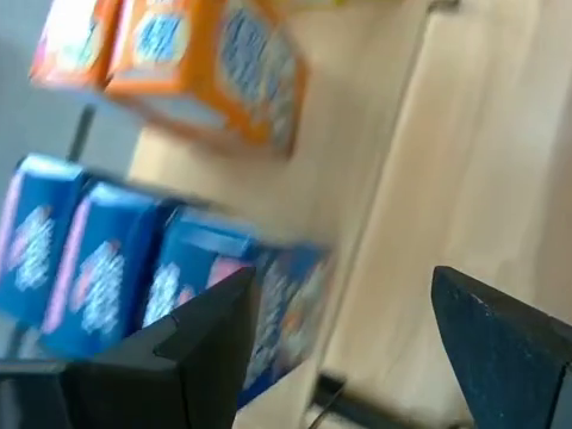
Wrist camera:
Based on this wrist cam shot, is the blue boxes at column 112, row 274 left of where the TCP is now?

yes

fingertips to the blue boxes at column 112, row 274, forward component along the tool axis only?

roughly 39 mm

